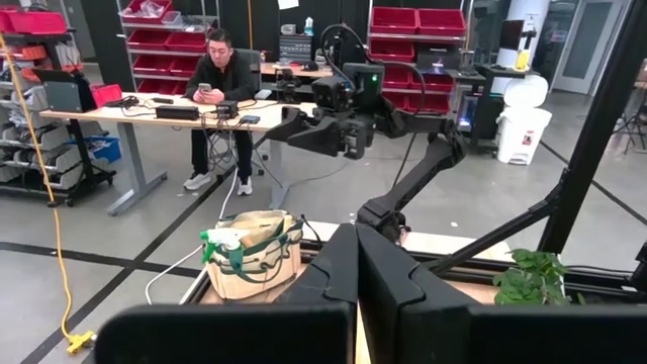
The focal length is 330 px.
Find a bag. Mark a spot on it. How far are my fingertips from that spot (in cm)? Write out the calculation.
Where the fingertips would meet: pixel (356, 242), depth ≈ 11.0 cm
Bag: pixel (266, 268), depth ≈ 65.6 cm
Ahead = object depth − fingertip depth = 65.6 − 11.0 = 54.6 cm
Right of the fingertips ≈ -13.0 cm
Down from the fingertips ≈ 14.8 cm
Distance = √(ahead² + right² + down²) = √(54.6² + (-13.0)² + 14.8²) = 58.0 cm
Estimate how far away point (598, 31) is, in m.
4.929
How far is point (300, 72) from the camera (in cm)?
423.5
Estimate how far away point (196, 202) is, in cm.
273.1
